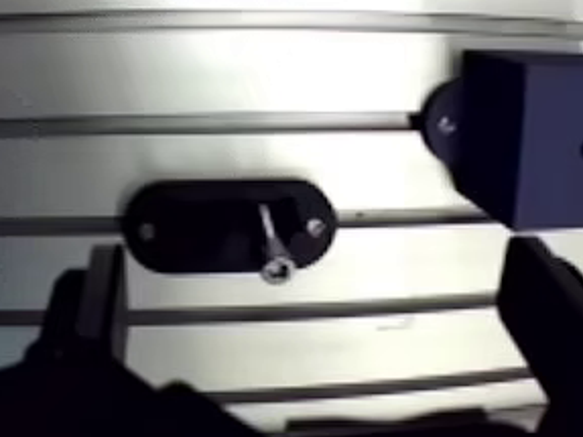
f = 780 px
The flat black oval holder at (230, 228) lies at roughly 37 cm from the camera.
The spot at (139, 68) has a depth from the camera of 36 cm.
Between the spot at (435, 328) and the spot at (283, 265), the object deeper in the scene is the spot at (435, 328).
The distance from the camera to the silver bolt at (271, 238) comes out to 37 cm.
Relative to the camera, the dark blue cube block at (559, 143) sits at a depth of 33 cm.
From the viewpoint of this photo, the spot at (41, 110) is 35 cm away.
